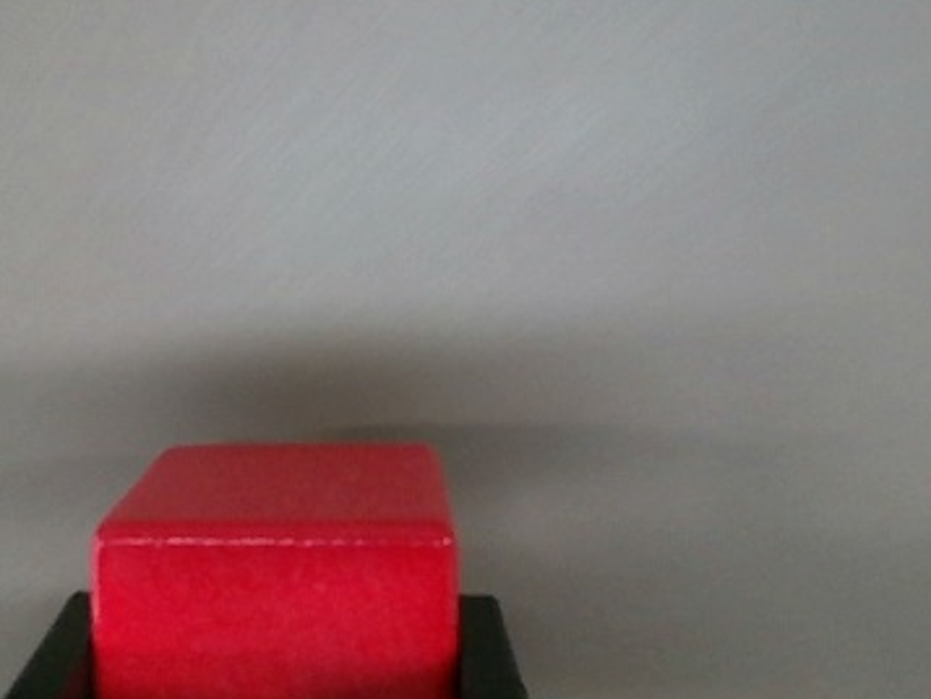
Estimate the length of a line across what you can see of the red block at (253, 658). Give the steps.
Real size ~ 5.0 cm
Edges: (95, 658), (455, 658)
Apparent size = 455 - 95 = 360 px
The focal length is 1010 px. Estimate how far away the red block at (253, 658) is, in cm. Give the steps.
Distance from the camera = focal length * real size / apparent size = 1010 * 5.0 / 360 = 14.0 cm
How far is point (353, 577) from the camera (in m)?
0.14
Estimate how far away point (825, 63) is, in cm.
20.1
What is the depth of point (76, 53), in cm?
20.6
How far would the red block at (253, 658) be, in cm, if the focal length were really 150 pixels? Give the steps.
Distance from the camera = focal length * real size / apparent size = 150 * 5.0 / 360 = 2.1 cm
